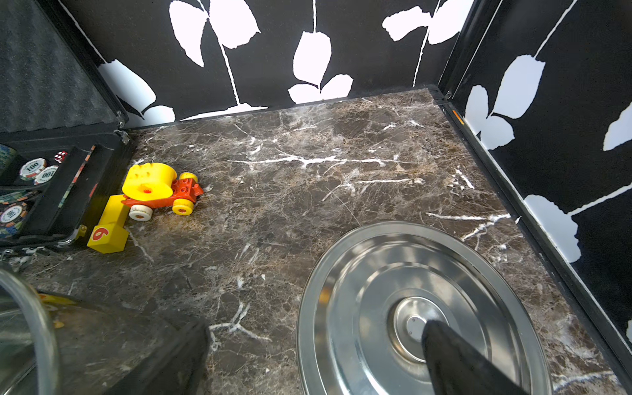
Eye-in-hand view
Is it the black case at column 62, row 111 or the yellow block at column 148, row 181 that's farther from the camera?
The black case
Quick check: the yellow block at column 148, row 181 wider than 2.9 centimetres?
Yes
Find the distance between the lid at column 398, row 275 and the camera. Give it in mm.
269 millimetres
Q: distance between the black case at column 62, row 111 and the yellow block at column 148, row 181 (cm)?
25.3 centimetres
